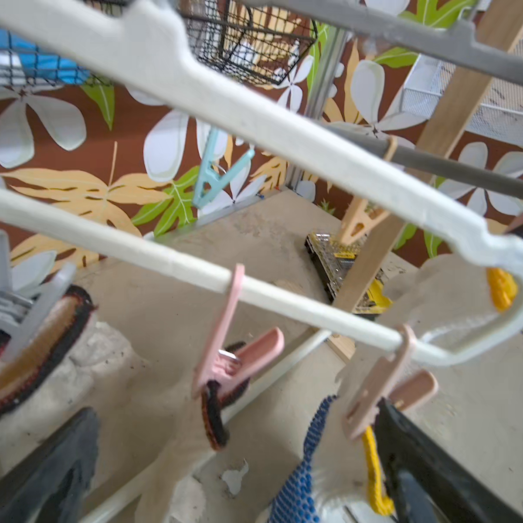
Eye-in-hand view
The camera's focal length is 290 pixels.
- Tell me whether the jaws would still fall short of the pink clip seen at (x=419, y=389) once pushed 2 centimeters along their axis. True or false?
- True.
- Can you see if the pink clip seen at (x=419, y=389) is left of the fingertips? True or false?
- False.
